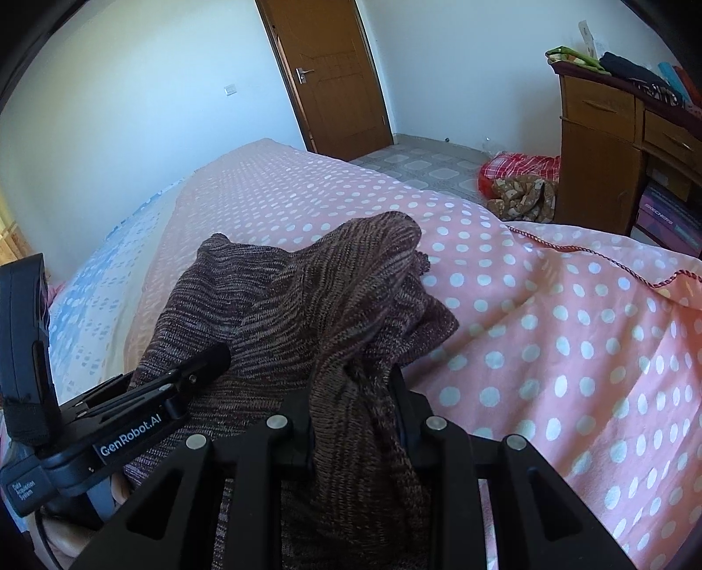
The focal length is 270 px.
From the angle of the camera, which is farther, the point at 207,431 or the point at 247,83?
the point at 247,83

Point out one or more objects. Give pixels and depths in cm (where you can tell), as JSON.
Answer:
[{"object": "wooden desk", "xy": [614, 145]}, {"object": "wooden door", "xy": [333, 74], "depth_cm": 170.2}]

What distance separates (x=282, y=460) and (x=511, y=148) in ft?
6.555

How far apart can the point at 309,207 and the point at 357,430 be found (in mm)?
292

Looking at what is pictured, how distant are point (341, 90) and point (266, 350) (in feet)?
8.335

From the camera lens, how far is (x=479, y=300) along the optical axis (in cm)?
16.2

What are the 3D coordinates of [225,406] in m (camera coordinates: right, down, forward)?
(-0.066, 0.054, 0.120)

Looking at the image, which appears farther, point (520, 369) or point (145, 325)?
point (145, 325)

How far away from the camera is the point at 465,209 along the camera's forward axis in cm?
24.0

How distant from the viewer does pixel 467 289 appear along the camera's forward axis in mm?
171

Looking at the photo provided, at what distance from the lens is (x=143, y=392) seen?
9.2 centimetres

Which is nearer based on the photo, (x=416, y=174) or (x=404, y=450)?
(x=404, y=450)

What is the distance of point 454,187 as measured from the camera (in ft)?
4.913

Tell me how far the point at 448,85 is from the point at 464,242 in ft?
6.849

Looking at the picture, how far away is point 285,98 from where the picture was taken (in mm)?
1723

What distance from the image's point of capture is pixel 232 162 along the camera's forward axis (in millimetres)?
796

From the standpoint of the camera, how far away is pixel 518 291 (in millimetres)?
156

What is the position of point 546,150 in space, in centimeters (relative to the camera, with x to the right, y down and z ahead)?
(116.7, -92.2, 113.2)
